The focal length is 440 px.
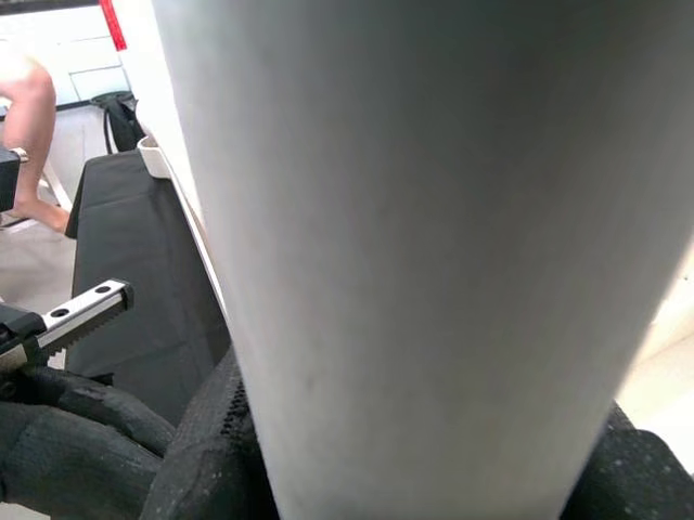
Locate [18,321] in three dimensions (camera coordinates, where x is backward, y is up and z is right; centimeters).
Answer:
(-17.0, -2.5, -12.7)

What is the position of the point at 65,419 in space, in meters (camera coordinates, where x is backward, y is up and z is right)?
(-0.146, -0.054, -0.093)

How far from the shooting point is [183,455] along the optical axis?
0.060 m

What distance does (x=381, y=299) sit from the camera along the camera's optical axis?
0.051 m

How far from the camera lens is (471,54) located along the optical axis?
0.130 ft

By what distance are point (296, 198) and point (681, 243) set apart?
0.147ft

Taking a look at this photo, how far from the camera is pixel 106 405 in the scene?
0.513 ft

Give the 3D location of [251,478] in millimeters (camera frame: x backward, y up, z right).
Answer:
(-63, -32, -14)

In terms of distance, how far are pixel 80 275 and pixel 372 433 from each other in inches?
19.20

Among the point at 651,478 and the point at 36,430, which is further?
the point at 36,430

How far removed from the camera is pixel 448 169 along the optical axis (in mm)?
44

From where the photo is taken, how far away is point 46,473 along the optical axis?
135mm

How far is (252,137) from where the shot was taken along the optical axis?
0.153ft

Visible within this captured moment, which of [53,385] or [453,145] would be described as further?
[53,385]

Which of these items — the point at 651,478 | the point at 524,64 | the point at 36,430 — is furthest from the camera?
the point at 36,430

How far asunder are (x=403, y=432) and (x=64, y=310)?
0.179 metres

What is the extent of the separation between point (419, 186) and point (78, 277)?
501 mm

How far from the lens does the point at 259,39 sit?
4.2 cm

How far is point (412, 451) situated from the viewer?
0.199ft

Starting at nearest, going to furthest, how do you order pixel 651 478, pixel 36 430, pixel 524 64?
pixel 524 64
pixel 651 478
pixel 36 430

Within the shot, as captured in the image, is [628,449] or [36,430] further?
[36,430]

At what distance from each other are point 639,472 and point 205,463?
0.060m
